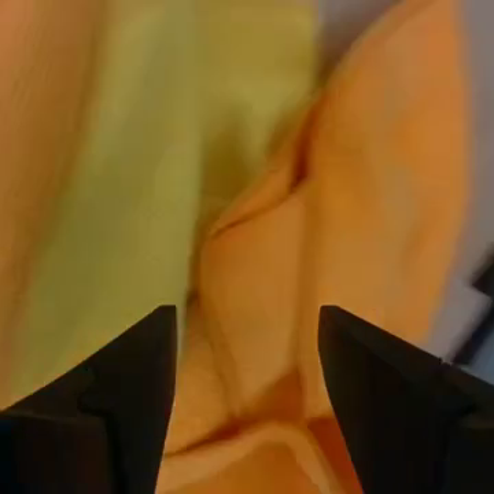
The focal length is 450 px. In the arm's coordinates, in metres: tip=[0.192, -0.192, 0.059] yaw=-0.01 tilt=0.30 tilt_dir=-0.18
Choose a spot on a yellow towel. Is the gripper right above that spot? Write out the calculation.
Yellow towel: pixel (142, 180)
Spot straight below the gripper: (224, 287)
Gap right in the image ≈ -0.020 m
Gap up in the image ≈ 0.030 m
Image right, in the arm's axes = (cos(yaw), sin(yaw)) = (cos(-0.01), sin(-0.01)) = (1.000, -0.010)
Image up, in the arm's axes = (-sin(yaw), cos(yaw)) = (0.010, 1.000)
Move = gap right · image right + gap up · image up = -0.020 · (1.000, -0.010) + 0.030 · (0.010, 1.000) = (-0.020, 0.030) m
New position = tip + move = (0.192, -0.192) + (-0.020, 0.030) = (0.172, -0.162) m
Length of the move = √((-0.020)² + 0.030²) = 0.036 m
Lined up (within 0.02 m)? 0.036 ≥ 0.02, so no
